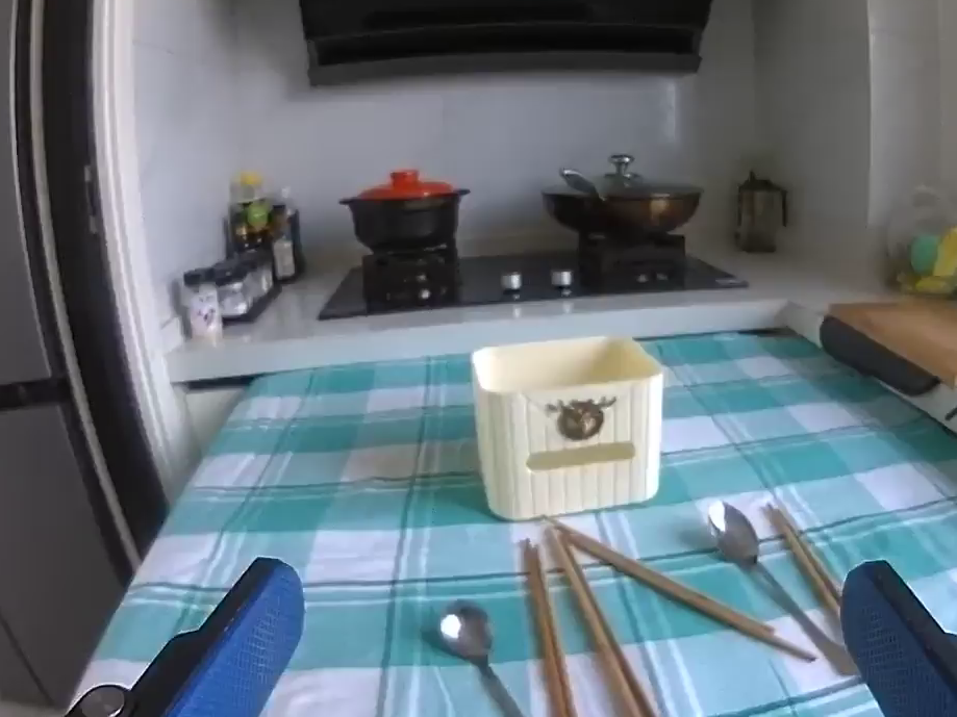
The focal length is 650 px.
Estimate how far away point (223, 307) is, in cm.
98.6
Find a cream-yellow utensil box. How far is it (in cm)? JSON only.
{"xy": [564, 413], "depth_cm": 54.1}
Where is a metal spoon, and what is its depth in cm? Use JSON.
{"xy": [467, 635], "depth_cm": 41.3}
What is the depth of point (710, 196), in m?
1.558
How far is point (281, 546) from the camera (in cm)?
52.6
